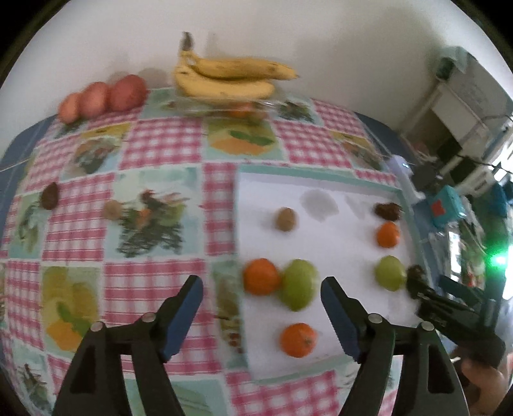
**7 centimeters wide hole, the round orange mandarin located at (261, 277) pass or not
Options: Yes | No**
Yes

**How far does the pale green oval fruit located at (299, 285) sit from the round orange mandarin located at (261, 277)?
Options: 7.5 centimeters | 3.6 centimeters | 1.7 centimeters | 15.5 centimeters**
3.6 centimeters

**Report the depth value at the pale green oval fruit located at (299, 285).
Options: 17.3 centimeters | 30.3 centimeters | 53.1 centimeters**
17.3 centimeters

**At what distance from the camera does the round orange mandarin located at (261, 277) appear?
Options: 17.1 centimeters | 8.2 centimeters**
17.1 centimeters

